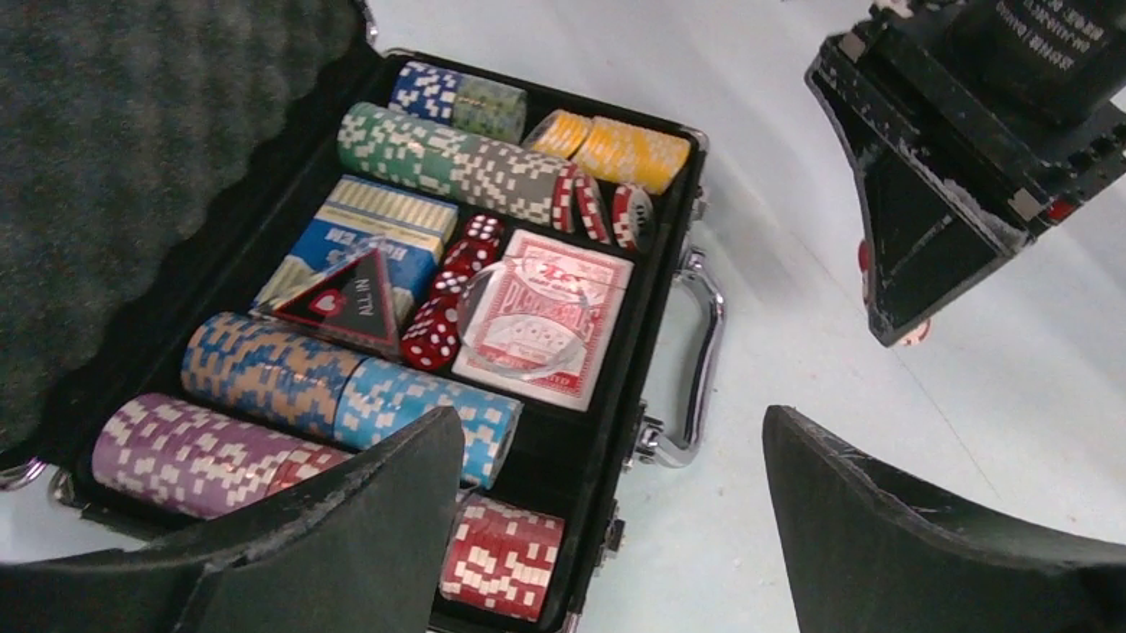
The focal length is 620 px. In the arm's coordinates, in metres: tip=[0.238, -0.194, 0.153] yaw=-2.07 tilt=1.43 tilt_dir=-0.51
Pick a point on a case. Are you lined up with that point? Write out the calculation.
Case: pixel (154, 231)
Going straight down, the gripper lands at: (575, 535)
Error right in the picture ≈ -0.188 m
Error up in the picture ≈ 0.119 m
Picture right, in the arm's axes = (cos(yaw), sin(yaw)) = (cos(-2.07), sin(-2.07)) = (-0.479, -0.878)
Picture up, in the arm's axes = (-sin(yaw), cos(yaw)) = (0.878, -0.479)
Move = error right × picture right + error up × picture up = -0.188 × (-0.479, -0.878) + 0.119 × (0.878, -0.479) = (0.195, 0.108) m
New position = tip + move = (0.238, -0.194) + (0.195, 0.108) = (0.433, -0.086) m
Distance to move = √(0.195² + 0.108²) = 0.223 m
Lined up (within 0.02 m)? 0.223 ≥ 0.02, so no
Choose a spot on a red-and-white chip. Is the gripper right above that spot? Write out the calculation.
Red-and-white chip: pixel (630, 202)
Going straight down, the gripper lands at: (575, 535)
Error right in the picture ≈ 0.023 m
Error up in the picture ≈ 0.175 m
Picture right, in the arm's axes = (cos(yaw), sin(yaw)) = (cos(-2.07), sin(-2.07)) = (-0.479, -0.878)
Picture up, in the arm's axes = (-sin(yaw), cos(yaw)) = (0.878, -0.479)
Move = error right × picture right + error up × picture up = 0.023 × (-0.479, -0.878) + 0.175 × (0.878, -0.479) = (0.143, -0.104) m
New position = tip + move = (0.238, -0.194) + (0.143, -0.104) = (0.381, -0.298) m
Distance to move = √(0.143² + (-0.104)²) = 0.177 m
Lined up (within 0.02 m)? 0.177 ≥ 0.02, so no
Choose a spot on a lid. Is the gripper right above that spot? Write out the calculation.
Lid: pixel (150, 87)
Going straight down, the gripper lands at: (575, 535)
Error right in the picture ≈ -0.186 m
Error up in the picture ≈ 0.162 m
Picture right, in the arm's axes = (cos(yaw), sin(yaw)) = (cos(-2.07), sin(-2.07)) = (-0.479, -0.878)
Picture up, in the arm's axes = (-sin(yaw), cos(yaw)) = (0.878, -0.479)
Move = error right × picture right + error up × picture up = -0.186 × (-0.479, -0.878) + 0.162 × (0.878, -0.479) = (0.231, 0.086) m
New position = tip + move = (0.238, -0.194) + (0.231, 0.086) = (0.469, -0.108) m
Distance to move = √(0.231² + 0.086²) = 0.246 m
Lined up (within 0.02 m)? 0.246 ≥ 0.02, so no
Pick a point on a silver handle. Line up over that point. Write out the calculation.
Silver handle: pixel (659, 450)
Going straight down, the gripper lands at: (575, 535)
Error right in the picture ≈ 0.037 m
Error up in the picture ≈ 0.042 m
Picture right, in the arm's axes = (cos(yaw), sin(yaw)) = (cos(-2.07), sin(-2.07)) = (-0.479, -0.878)
Picture up, in the arm's axes = (-sin(yaw), cos(yaw)) = (0.878, -0.479)
Move = error right × picture right + error up × picture up = 0.037 × (-0.479, -0.878) + 0.042 × (0.878, -0.479) = (0.019, -0.053) m
New position = tip + move = (0.238, -0.194) + (0.019, -0.053) = (0.257, -0.247) m
Distance to move = √(0.019² + (-0.053)²) = 0.056 m
Lined up to begin with (within 0.02 m)? 0.056 ≥ 0.02, so no
